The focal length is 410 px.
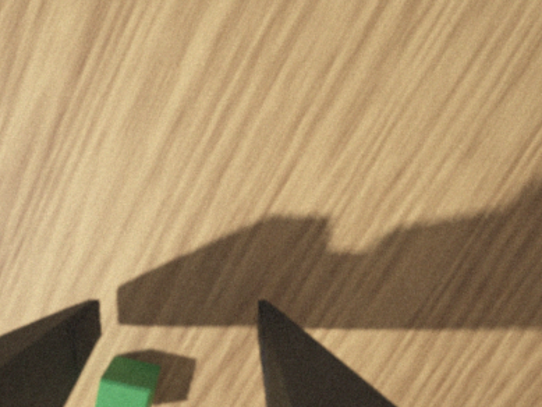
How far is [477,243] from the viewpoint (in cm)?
18.3

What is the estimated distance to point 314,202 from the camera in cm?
17.5

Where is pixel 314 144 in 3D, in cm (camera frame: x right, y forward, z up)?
(1.7, 17.3, 2.4)

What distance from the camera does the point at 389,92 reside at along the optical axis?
0.173 m

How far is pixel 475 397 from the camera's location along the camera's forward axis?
19.1 centimetres

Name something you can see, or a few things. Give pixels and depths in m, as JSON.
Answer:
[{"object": "block", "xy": [126, 395], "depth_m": 0.156}]

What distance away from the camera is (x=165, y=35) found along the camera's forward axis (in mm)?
164

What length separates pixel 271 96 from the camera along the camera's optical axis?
16.9 centimetres

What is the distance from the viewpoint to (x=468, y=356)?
188 mm

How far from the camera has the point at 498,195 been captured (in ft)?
0.594
